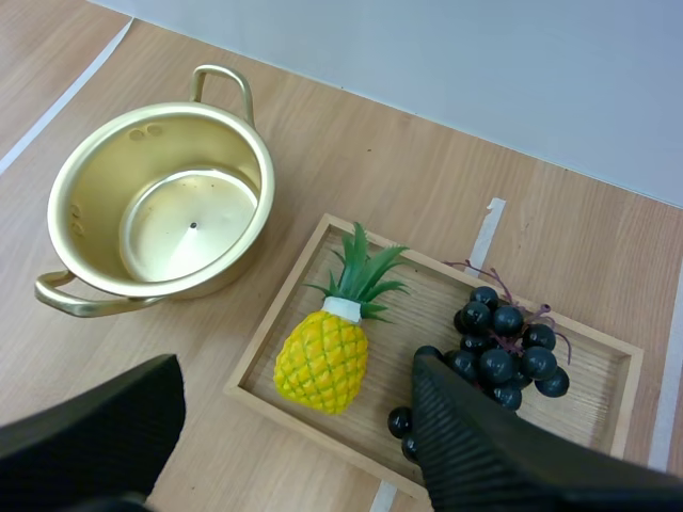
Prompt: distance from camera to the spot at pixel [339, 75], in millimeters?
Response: Its depth is about 413mm.

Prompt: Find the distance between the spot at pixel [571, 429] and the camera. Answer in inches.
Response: The spot at pixel [571, 429] sits about 11.5in away.

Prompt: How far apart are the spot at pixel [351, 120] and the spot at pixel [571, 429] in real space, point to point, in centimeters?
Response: Just about 32.5cm.

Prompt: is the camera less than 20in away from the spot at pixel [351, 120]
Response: yes

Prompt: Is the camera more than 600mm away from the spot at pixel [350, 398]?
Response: no

